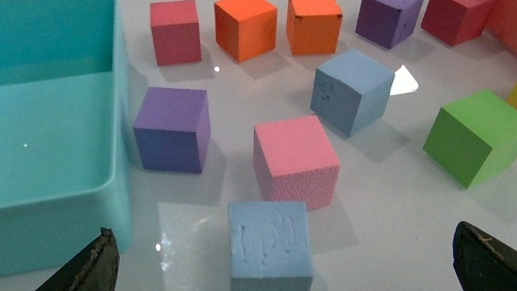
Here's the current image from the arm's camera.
Suppose each object is pasted where the other one was. Is the block at (270, 247) now to the left or right of the green cube at (479, 134)?
A) left B) right
B)
If this photo were printed on thin paper and viewed through the back against a light, would the pink cube at (173, 20) appear to the right or left of the block at (270, 247)?
A) left B) right
B)
After mirroring the image top-to-bottom, which would appear higher, the green cube at (479, 134) or the pink cube at (173, 20)?
A) the green cube B) the pink cube
A)
Numbering the items starting from the image's left edge, which gets number 1, the pink cube at (173, 20) or the green cube at (479, 134)?
A) the green cube B) the pink cube
B)
